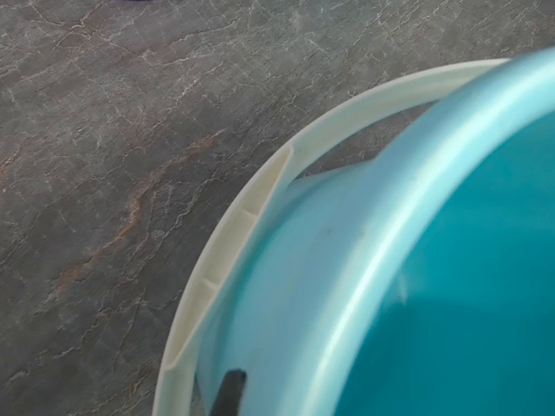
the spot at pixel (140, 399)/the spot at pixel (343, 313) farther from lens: the spot at pixel (140, 399)
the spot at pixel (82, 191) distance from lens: 29 cm
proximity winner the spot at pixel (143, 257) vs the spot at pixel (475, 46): the spot at pixel (143, 257)
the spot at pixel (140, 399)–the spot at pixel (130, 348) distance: 3 cm
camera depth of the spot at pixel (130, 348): 26 cm
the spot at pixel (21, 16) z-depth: 32 cm
